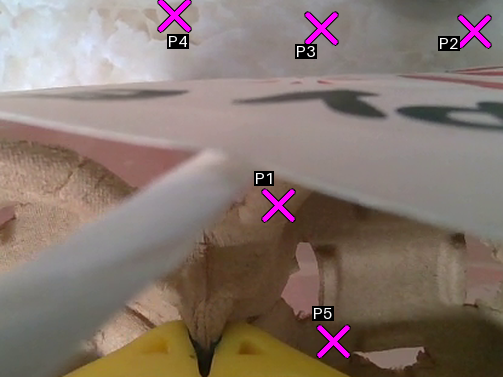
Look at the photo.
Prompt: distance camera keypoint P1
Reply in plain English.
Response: 8.7 centimeters.

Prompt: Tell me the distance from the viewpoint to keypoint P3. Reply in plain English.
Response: It's roughly 29.1 centimeters from the lens.

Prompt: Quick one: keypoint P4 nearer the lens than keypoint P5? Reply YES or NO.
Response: NO

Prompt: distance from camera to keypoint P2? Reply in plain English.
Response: Somewhere near 27.3 centimeters.

